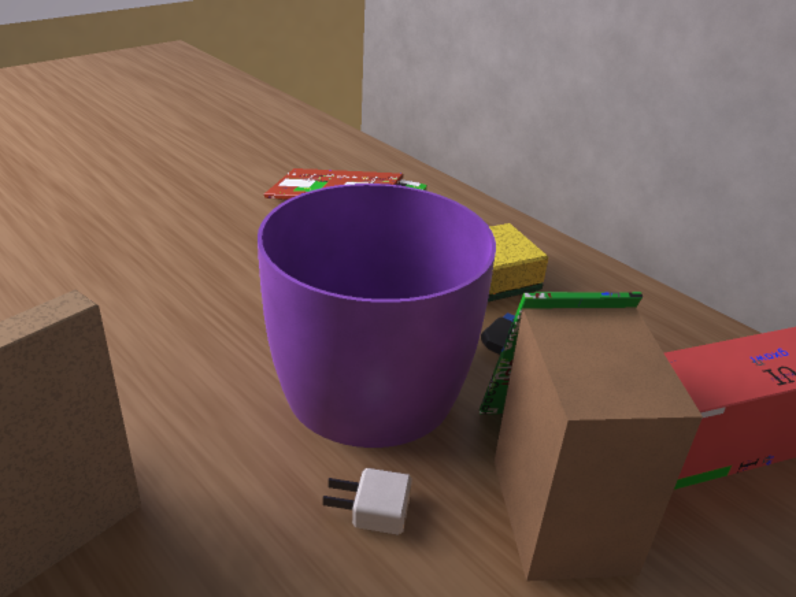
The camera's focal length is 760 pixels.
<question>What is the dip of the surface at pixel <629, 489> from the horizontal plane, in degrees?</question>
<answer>Around 90°</answer>
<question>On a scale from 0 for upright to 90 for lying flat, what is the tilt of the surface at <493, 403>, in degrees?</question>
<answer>Around 20°</answer>
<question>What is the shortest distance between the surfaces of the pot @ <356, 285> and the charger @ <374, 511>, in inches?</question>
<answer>Around 1.0 inches</answer>
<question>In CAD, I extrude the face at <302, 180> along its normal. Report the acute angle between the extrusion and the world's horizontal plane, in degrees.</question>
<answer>Around 81°</answer>
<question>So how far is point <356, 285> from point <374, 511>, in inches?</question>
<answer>Around 6.9 inches</answer>
